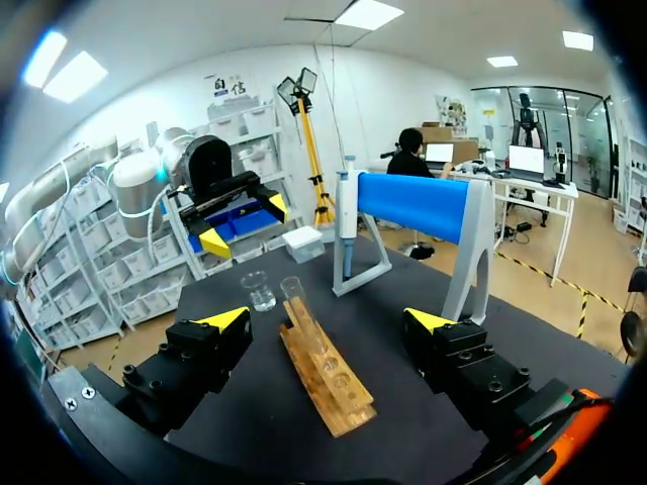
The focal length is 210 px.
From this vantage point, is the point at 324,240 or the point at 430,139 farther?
the point at 430,139

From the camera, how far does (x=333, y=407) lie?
0.755ft

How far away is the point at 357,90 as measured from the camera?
2.485 meters

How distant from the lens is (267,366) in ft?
1.093

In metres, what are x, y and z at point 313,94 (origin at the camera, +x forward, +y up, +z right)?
(2.237, 1.757, -0.174)

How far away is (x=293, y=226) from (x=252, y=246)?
1.890ft

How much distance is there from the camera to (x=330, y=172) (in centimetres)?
261.5

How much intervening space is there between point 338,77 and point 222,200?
293.1cm

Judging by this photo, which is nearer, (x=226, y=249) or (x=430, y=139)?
(x=226, y=249)

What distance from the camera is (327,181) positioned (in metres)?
2.629

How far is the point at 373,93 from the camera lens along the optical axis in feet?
8.530

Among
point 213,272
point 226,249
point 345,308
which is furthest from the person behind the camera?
point 213,272

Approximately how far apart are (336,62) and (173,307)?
3.591m

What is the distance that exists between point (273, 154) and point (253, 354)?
216.2cm

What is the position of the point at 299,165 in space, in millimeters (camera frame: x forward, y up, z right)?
(2415, 832, -332)

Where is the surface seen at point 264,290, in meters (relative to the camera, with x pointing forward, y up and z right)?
(0.471, -0.128, -0.148)

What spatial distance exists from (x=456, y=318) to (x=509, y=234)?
92.20 inches

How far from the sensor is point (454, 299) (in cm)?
20.5

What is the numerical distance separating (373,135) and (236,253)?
239.3cm

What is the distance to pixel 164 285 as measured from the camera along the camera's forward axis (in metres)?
1.600

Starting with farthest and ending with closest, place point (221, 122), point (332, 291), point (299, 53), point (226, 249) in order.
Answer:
point (299, 53)
point (221, 122)
point (332, 291)
point (226, 249)

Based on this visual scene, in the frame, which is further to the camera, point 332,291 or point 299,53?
point 299,53

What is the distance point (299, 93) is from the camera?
1542 mm
